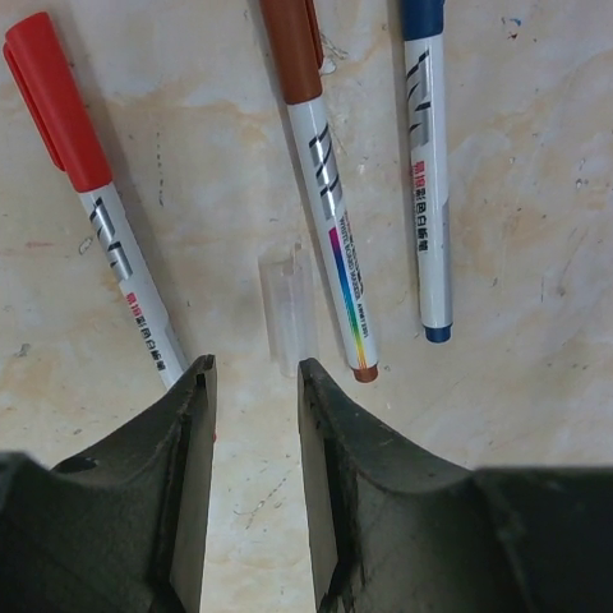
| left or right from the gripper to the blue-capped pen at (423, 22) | right |
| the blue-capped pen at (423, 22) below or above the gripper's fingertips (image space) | above |
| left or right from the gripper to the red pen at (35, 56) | left |
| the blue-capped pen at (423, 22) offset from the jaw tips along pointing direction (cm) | 6.0 |
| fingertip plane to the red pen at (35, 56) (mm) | 40 |
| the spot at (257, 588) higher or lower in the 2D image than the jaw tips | lower |
